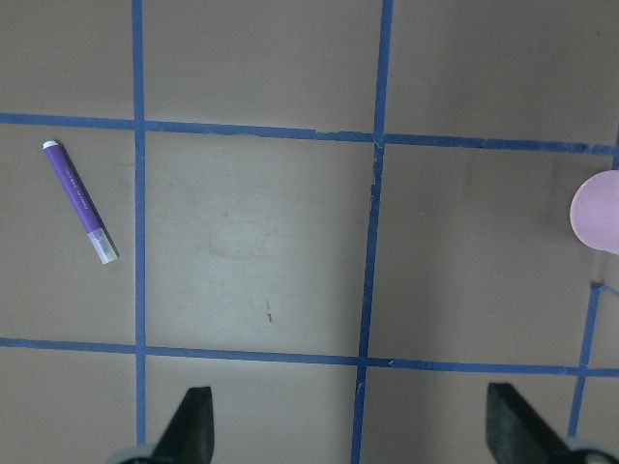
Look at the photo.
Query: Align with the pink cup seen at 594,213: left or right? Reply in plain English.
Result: With the gripper as reference, the pink cup seen at 594,213 sits to the right.
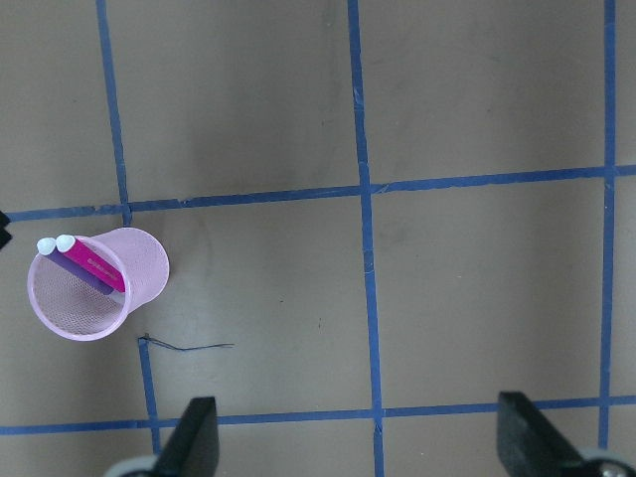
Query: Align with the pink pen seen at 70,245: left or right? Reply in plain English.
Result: With the gripper as reference, the pink pen seen at 70,245 sits to the left.
